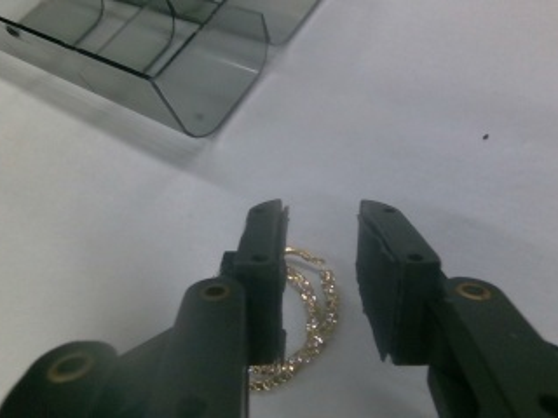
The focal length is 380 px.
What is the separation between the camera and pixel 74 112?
0.647 ft

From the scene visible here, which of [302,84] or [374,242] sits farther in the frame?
[302,84]

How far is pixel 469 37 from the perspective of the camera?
0.168 m

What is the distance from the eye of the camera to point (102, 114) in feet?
0.633

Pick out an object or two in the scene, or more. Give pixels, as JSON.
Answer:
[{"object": "bracelet", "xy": [311, 317]}]

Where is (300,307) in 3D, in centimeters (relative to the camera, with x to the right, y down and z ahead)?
(0.8, 3.4, 13.0)

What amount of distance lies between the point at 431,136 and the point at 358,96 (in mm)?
37

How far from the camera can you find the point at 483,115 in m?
0.149

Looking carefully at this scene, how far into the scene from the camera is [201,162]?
16.7cm

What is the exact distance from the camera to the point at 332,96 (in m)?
0.168

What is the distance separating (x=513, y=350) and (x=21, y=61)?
276mm

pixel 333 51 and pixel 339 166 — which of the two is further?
pixel 333 51

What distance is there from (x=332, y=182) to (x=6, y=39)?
17.4cm

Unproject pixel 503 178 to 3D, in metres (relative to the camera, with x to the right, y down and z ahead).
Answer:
(0.082, -0.011, 0.136)

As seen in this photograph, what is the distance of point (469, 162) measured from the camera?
0.141m

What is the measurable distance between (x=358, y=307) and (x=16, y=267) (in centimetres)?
14.2

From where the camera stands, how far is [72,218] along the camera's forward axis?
167 millimetres

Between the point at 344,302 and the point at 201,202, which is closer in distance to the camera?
the point at 344,302
